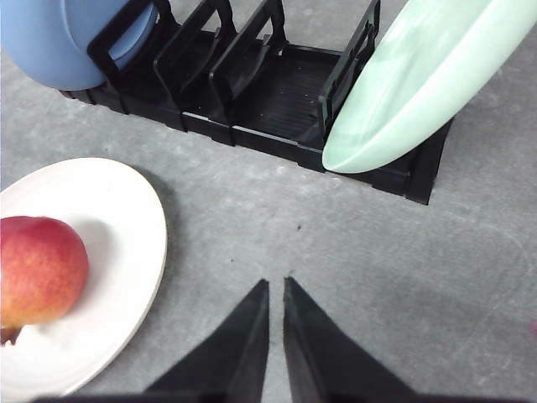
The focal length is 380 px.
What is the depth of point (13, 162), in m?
0.393
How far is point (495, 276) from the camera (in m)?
0.236
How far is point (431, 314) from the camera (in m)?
0.234
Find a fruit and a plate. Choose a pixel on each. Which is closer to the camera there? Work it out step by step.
Fruit: at (38, 269), depth ≈ 23.7 cm
Plate: at (127, 218), depth ≈ 31.4 cm
Compare the depths: 23.7 < 31.4
Closer to the camera: fruit
